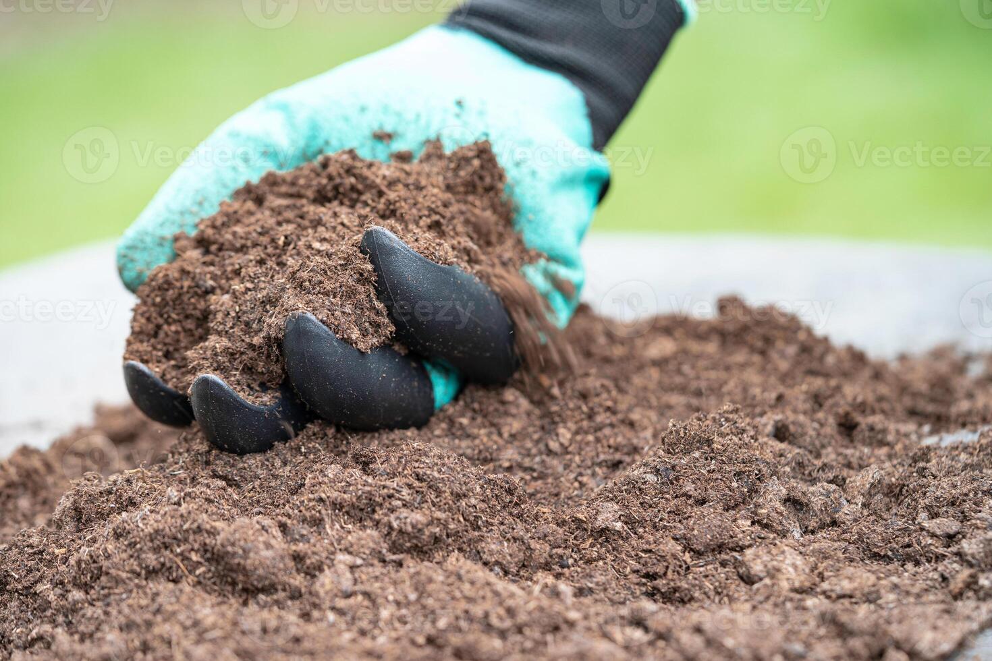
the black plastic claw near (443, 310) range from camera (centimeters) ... 34.1
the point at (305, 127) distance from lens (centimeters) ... 39.8
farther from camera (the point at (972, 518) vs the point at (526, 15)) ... point at (526, 15)
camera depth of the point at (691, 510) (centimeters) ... 31.5
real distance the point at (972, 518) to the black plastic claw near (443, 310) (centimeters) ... 16.2
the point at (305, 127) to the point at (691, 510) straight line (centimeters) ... 19.3
